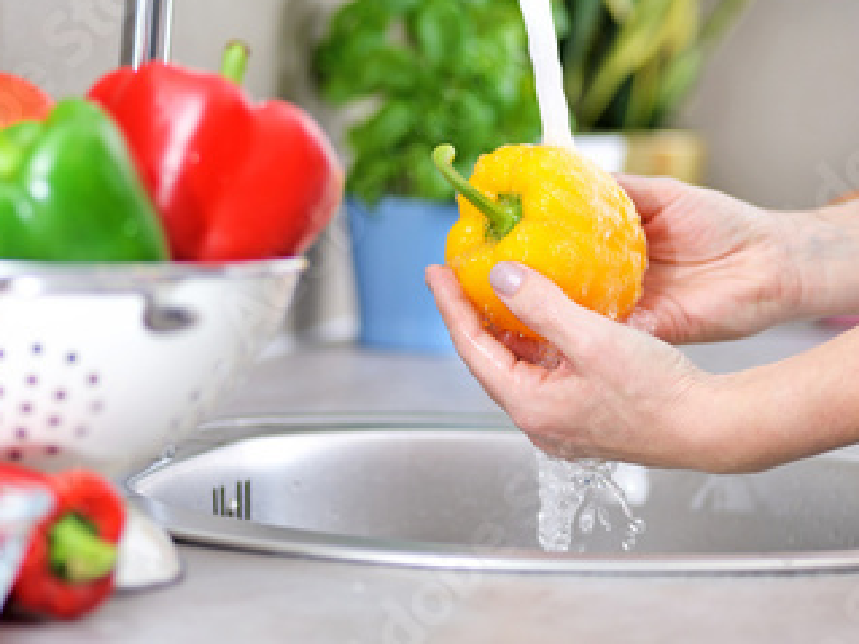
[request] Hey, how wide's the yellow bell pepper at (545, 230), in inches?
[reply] Roughly 3.1 inches.
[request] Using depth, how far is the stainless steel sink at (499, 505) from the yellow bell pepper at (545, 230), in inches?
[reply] Roughly 11.0 inches.
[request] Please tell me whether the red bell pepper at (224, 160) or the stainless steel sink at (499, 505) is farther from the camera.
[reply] The stainless steel sink.
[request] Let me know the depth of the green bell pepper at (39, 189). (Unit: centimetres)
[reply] Roughly 88.2 centimetres.
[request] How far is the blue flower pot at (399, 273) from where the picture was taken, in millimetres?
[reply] Roughly 1704 millimetres.
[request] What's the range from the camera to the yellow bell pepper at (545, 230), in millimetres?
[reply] Roughly 1156 millimetres.
